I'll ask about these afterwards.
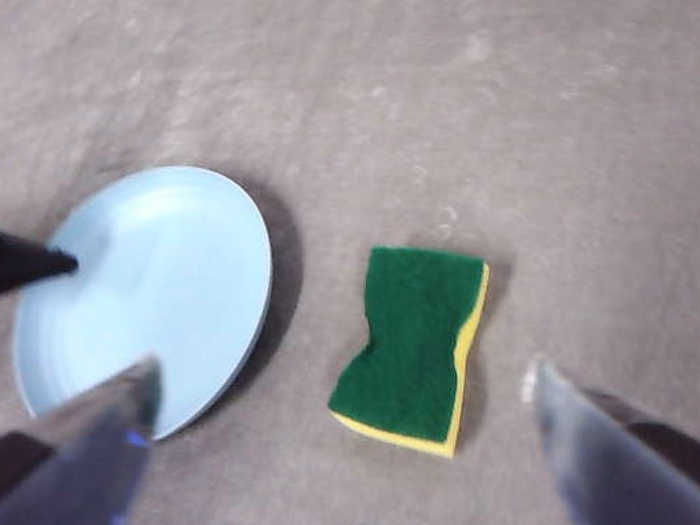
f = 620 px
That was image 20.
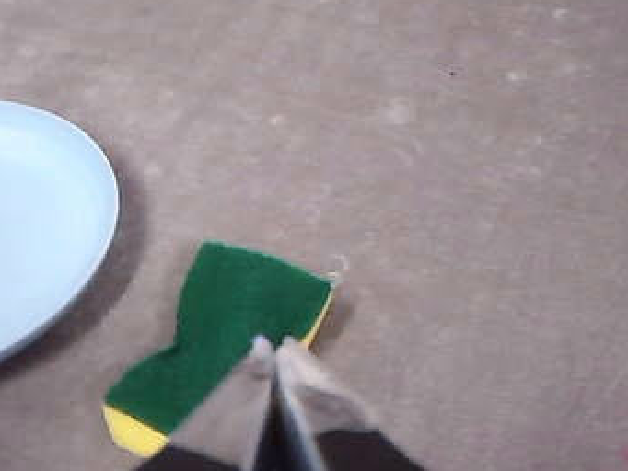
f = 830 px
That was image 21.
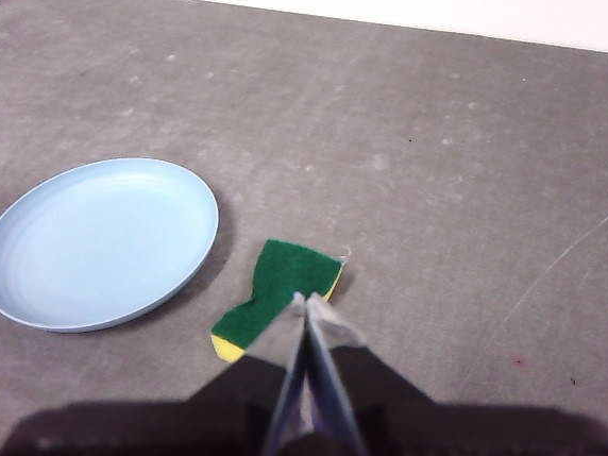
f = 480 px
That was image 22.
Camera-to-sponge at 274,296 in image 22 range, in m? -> Its depth is about 0.361 meters.
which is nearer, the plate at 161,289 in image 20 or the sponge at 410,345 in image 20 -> The sponge sits closer.
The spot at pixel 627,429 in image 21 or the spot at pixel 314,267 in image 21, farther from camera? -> It would be the spot at pixel 314,267 in image 21.
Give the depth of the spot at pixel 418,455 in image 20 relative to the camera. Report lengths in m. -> Roughly 0.333 meters.
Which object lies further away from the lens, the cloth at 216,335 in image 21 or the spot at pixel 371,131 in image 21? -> The spot at pixel 371,131 in image 21 is deeper.
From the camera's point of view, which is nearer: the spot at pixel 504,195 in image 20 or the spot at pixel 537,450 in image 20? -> The spot at pixel 537,450 in image 20 is in front.
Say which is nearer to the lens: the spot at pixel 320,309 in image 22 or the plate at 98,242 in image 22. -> The closer one is the spot at pixel 320,309 in image 22.
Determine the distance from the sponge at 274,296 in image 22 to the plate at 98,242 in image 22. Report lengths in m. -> I'd say 0.185 meters.
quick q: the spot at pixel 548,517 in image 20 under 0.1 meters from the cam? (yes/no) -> No.
